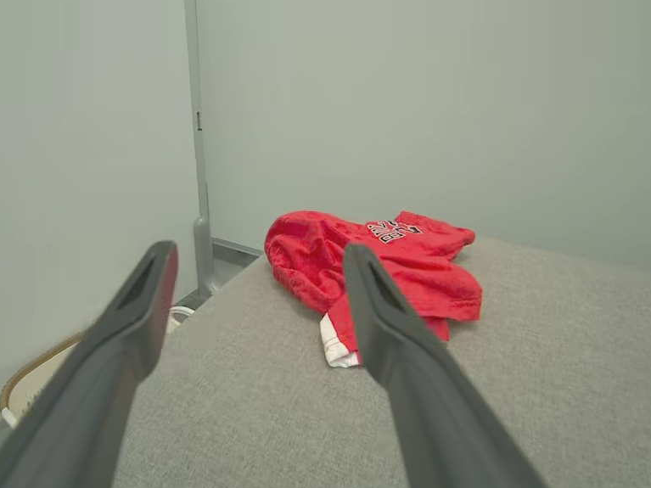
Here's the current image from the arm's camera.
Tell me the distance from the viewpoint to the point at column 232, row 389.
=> 30.8 centimeters
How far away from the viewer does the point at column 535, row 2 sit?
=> 69.3 centimeters
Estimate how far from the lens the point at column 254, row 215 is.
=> 105.4 centimeters
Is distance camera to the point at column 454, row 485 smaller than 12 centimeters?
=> Yes
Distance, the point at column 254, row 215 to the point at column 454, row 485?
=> 101.9 centimeters
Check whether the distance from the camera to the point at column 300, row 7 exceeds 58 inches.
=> No
